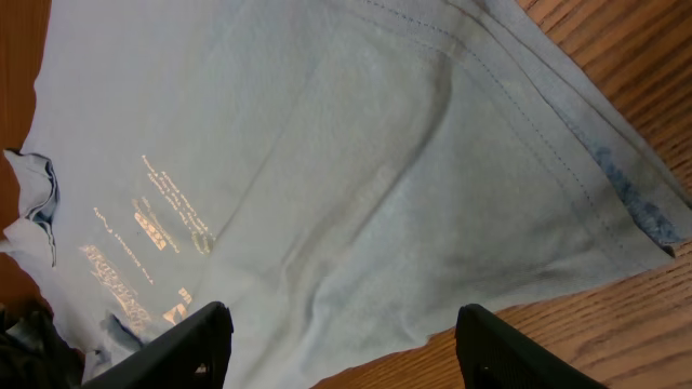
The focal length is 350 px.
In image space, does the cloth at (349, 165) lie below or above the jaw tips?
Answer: Above.
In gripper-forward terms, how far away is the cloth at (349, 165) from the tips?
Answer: 111 mm.
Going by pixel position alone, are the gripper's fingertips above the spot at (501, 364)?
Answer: Yes.
